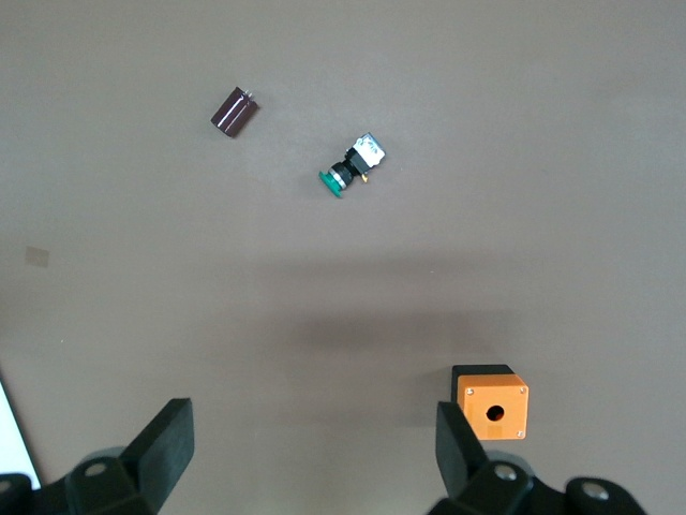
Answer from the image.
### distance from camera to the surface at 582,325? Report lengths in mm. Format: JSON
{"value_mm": 548}

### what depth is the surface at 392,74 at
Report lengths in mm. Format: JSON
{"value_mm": 493}

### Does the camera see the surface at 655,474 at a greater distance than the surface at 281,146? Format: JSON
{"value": true}

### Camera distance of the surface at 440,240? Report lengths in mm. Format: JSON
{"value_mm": 529}

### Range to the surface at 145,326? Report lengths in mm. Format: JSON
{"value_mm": 550}

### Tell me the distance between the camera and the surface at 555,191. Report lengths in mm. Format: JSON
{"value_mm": 517}

